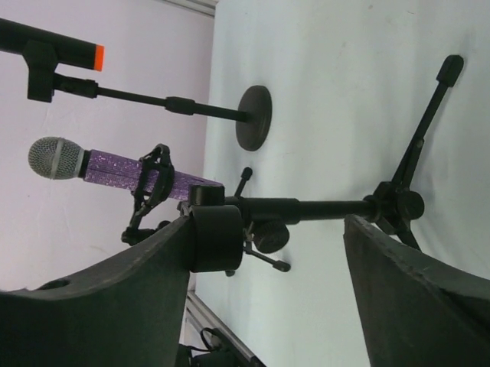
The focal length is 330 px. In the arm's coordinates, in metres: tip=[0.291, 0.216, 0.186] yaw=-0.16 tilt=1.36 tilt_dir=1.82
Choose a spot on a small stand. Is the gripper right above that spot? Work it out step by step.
Small stand: pixel (46, 82)
Where the gripper would land: (270, 222)
Error right in the image ≈ -0.317 m
Error up in the image ≈ 0.196 m
Image right, in the arm's axes = (cos(yaw), sin(yaw)) = (cos(-0.16), sin(-0.16)) = (0.987, -0.159)
Image up, in the arm's axes = (-sin(yaw), cos(yaw)) = (0.159, 0.987)
Move = error right · image right + error up · image up = -0.317 · (0.987, -0.159) + 0.196 · (0.159, 0.987) = (-0.282, 0.244) m
Goal = tip + move = (0.291, 0.216) + (-0.282, 0.244) = (0.009, 0.460) m
Length of the move = √((-0.282)² + 0.244²) = 0.373 m
Lined up (within 0.02 m)? 0.373 ≥ 0.02, so no
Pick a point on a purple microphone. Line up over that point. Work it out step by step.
Purple microphone: pixel (60, 160)
Where the gripper would land: (270, 222)
Error right in the image ≈ -0.287 m
Error up in the image ≈ 0.091 m
Image right, in the arm's axes = (cos(yaw), sin(yaw)) = (cos(-0.16), sin(-0.16)) = (0.987, -0.159)
Image up, in the arm's axes = (-sin(yaw), cos(yaw)) = (0.159, 0.987)
Move = error right · image right + error up · image up = -0.287 · (0.987, -0.159) + 0.091 · (0.159, 0.987) = (-0.269, 0.135) m
Goal = tip + move = (0.291, 0.216) + (-0.269, 0.135) = (0.022, 0.351) m
Length of the move = √((-0.269)² + 0.135²) = 0.301 m
Lined up before moving (within 0.02 m)? 0.301 ≥ 0.02, so no
